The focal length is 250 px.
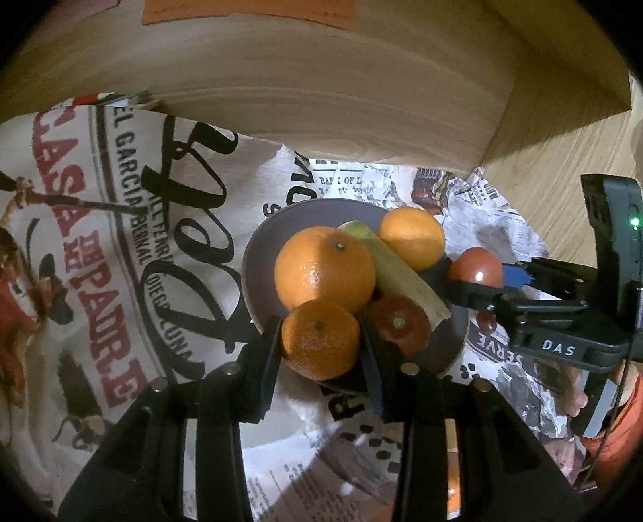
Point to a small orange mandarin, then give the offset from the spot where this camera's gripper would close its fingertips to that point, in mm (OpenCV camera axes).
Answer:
[320, 339], offset (0, -3, -36)

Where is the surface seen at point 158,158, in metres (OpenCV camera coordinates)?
(-0.106, -0.066, 0.125)

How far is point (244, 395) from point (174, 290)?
13.1 cm

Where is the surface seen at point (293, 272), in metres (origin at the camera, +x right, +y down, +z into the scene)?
(-0.016, 0.008, 0.140)

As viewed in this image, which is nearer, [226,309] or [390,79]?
[226,309]

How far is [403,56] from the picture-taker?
0.660 feet

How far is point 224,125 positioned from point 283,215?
11.9 centimetres

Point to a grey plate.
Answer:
[261, 249]

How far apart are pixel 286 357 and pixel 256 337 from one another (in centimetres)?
6.5

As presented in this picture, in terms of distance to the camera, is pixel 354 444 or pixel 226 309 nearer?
pixel 354 444

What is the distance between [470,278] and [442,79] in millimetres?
268

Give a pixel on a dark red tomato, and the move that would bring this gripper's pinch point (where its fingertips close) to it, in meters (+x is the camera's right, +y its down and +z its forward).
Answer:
[398, 326], offset (0.044, 0.003, 0.000)

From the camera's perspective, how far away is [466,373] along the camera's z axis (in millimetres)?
162

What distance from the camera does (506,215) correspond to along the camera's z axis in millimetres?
332

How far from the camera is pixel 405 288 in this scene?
6.52 inches

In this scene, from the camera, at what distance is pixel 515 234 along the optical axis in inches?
12.55

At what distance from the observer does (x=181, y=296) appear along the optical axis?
0.528 ft

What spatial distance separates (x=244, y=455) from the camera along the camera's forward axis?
103mm

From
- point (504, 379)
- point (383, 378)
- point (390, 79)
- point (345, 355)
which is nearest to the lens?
point (383, 378)

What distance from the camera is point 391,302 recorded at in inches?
5.56
